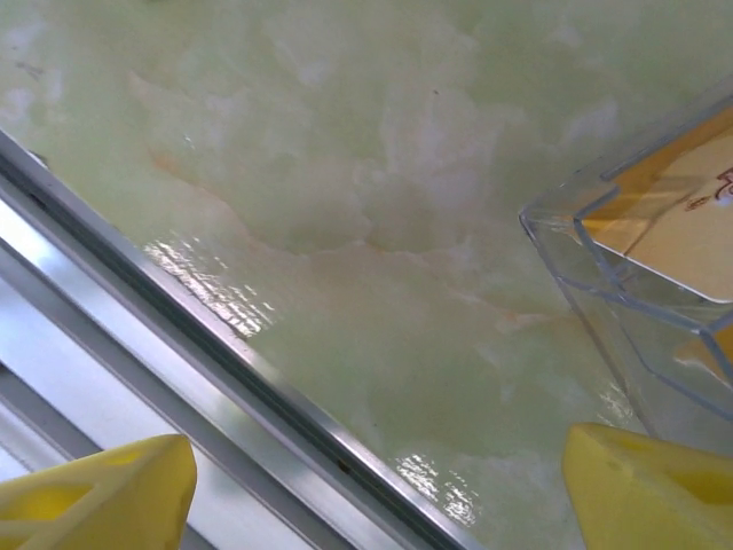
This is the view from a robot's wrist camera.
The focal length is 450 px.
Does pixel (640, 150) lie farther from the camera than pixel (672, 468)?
Yes.

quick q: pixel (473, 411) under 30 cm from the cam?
Yes.

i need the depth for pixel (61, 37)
~13.1 cm.

